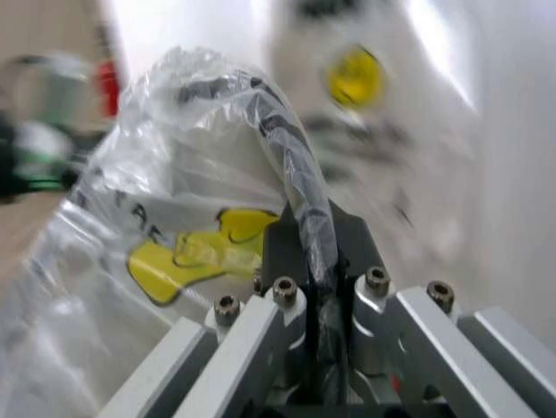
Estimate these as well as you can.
Measure the straight-line distance from the spot at 177,214 to the spot at 388,214.
A) 332 millimeters
B) 696 millimeters
Answer:
A
Report the depth value at the spot at 257,132.
A) 132 millimeters
B) 67 millimeters
Answer:
A
please estimate depth for the spot at 547,73
A) 65 millimeters
B) 31 millimeters
C) 301 millimeters
D) 140 millimeters
Answer:
C
what is distance of the spot at 388,214 to the camera
A) 412 millimeters
B) 208 millimeters
C) 817 millimeters
Answer:
A
Does the gap between the lens and the spot at 177,172 exceed 80 millimeters?
A) Yes
B) No
Answer:
A
Verify: the spot at 177,214 has smaller depth from the camera than the spot at 336,169.
A) Yes
B) No
Answer:
A
How far apart are the spot at 450,225 and the spot at 547,73 in real space, point to point?
A) 90 millimeters
B) 165 millimeters
C) 27 millimeters
D) 49 millimeters
Answer:
B
